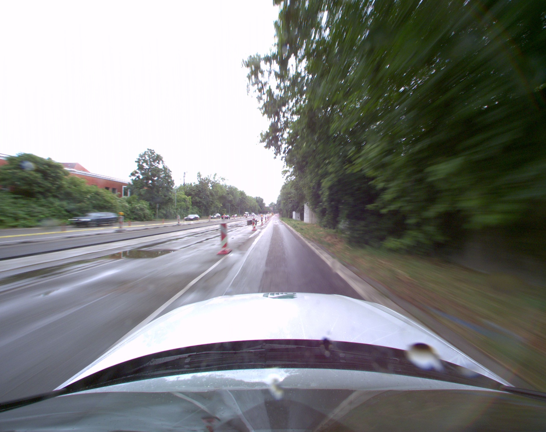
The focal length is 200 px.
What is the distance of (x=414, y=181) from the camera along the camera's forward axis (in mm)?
4922

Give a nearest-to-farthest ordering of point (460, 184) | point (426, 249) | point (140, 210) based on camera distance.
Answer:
point (460, 184) → point (426, 249) → point (140, 210)

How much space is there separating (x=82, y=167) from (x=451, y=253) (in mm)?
105860

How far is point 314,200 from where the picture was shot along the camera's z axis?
10064 mm

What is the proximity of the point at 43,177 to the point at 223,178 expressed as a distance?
5104 cm

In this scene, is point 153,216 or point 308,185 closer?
point 308,185

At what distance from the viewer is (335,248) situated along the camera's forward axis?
8.35 metres

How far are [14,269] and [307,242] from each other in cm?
1046

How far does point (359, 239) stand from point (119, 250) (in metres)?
10.4

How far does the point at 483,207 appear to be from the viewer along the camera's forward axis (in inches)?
141

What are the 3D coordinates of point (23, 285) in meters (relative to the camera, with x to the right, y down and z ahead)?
(-5.57, 1.52, 4.49)

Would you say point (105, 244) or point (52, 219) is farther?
point (52, 219)

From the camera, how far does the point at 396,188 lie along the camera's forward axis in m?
5.95

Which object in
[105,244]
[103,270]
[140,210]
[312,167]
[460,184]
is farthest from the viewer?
[140,210]

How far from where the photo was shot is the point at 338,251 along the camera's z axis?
7630 millimetres

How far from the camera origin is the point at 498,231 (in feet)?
16.5

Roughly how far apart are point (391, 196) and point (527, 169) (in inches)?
169

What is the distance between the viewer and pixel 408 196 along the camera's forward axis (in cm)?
510

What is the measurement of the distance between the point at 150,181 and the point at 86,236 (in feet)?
119

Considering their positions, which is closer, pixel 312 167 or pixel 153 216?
pixel 312 167

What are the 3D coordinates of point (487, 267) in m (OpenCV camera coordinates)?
(5.39, 1.32, 5.21)

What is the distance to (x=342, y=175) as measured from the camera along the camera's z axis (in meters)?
8.09

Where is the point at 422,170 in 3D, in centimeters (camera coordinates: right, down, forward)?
(385, -115, 540)
